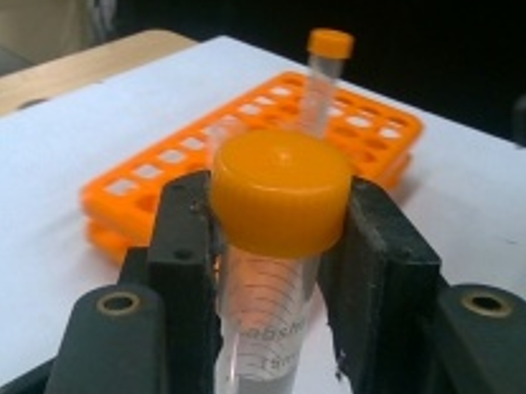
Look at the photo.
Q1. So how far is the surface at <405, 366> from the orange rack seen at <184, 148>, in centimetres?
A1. 28.0 centimetres.

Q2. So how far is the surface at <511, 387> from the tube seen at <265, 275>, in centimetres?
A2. 4.1 centimetres.

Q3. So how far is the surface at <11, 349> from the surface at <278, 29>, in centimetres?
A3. 121.8 centimetres.

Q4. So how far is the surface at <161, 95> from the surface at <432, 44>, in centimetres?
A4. 79.7 centimetres.

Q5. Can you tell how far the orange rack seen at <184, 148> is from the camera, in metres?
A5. 0.348 metres.

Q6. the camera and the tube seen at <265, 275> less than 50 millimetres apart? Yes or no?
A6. No.

